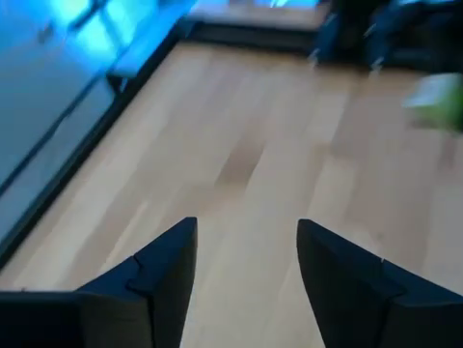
The TCP, moving up or down in the tool frame to center on the green-and-white plug-in charger block, needs to go 0.032m up.
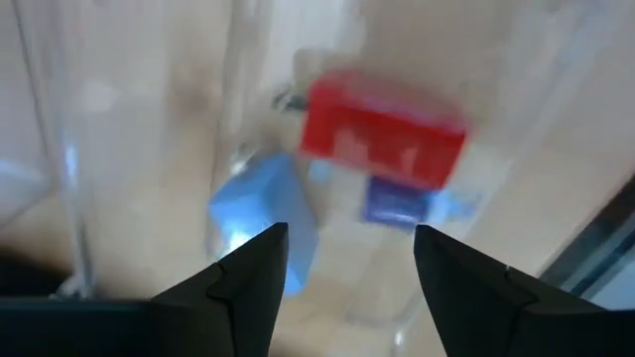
The TCP, moving up or down in the tool frame to center on the blue block near [259, 199], needs to go 0.003m up.
